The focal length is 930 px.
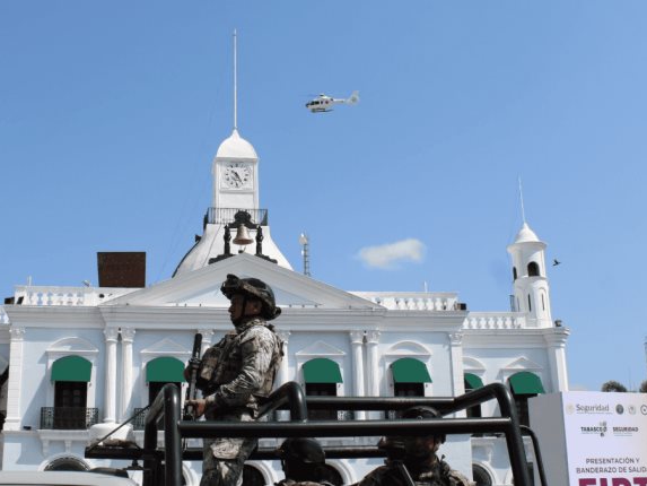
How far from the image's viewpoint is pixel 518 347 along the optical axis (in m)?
34.6

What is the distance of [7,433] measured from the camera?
95.7 feet

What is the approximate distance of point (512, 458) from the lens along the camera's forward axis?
2.67 meters

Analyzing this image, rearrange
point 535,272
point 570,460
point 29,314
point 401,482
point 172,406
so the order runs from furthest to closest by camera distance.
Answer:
point 535,272, point 29,314, point 570,460, point 401,482, point 172,406

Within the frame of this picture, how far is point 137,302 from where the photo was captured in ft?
101

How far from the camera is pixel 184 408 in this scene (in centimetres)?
435

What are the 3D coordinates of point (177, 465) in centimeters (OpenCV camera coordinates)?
(-38, 58, 244)

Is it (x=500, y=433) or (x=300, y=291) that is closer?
(x=500, y=433)

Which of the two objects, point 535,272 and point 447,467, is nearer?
point 447,467

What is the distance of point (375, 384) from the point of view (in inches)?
1222

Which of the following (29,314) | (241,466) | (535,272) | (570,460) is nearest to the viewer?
(241,466)

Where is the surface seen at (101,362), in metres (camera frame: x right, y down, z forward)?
(-7.28, 3.90, 30.30)

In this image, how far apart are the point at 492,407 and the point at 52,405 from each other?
585 inches

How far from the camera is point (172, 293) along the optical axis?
31.2m

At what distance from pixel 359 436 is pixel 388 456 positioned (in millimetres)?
751

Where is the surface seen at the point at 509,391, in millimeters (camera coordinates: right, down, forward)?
(582, 464, 2891)

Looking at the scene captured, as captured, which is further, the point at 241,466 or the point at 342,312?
the point at 342,312

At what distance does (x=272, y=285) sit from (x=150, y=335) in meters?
4.44

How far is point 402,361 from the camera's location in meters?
31.8

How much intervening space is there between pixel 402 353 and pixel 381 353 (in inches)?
30.1

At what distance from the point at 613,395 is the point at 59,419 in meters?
20.0

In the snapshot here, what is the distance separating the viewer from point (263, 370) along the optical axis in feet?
15.6

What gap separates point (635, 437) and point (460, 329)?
60.9ft
